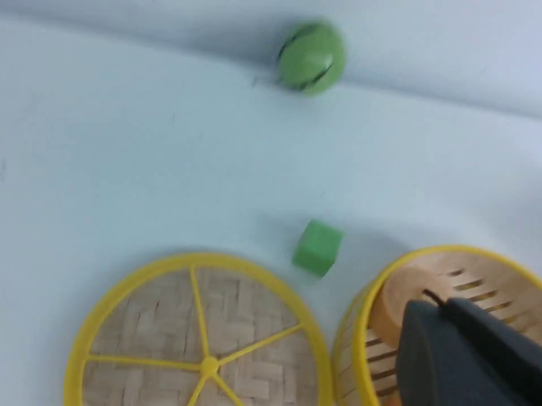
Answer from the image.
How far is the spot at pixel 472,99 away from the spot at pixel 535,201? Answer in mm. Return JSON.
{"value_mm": 159}
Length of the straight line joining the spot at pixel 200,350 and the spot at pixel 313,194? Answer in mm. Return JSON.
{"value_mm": 225}
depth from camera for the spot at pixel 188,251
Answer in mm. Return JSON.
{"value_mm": 492}
